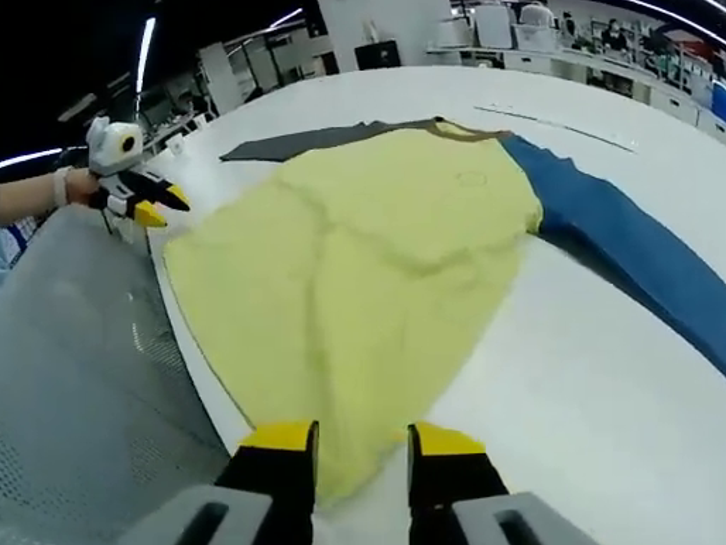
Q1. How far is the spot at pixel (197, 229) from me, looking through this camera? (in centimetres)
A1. It's about 34.0 centimeters away.

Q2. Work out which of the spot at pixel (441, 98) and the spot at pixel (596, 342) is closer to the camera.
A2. The spot at pixel (596, 342) is the nearer one.

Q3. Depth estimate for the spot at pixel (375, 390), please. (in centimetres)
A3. That's 14.4 centimeters.

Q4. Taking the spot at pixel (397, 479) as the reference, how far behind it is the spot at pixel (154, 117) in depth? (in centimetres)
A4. Just about 398.4 centimeters.

